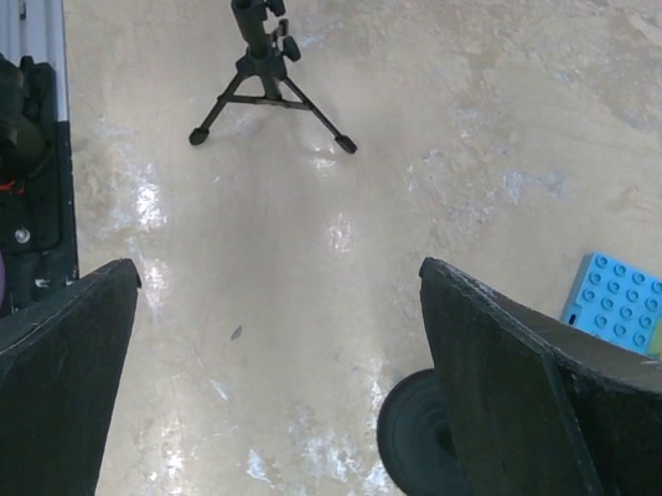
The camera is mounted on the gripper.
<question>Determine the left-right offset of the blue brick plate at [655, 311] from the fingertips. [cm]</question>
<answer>right: 31.4 centimetres</answer>
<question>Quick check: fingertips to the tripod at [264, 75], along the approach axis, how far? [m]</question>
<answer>0.322 metres</answer>
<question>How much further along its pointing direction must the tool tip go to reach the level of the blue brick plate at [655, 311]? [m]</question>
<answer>0.158 metres</answer>
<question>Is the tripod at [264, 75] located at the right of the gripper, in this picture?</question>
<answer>no</answer>
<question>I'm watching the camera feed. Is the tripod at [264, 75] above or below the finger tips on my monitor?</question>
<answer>above</answer>
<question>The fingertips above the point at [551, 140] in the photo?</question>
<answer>no</answer>
